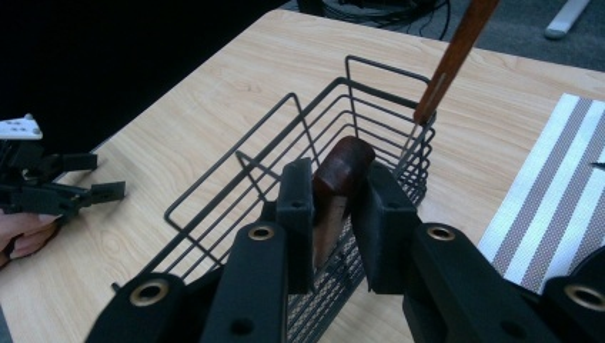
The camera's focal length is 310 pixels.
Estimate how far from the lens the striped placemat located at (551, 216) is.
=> 262 millimetres
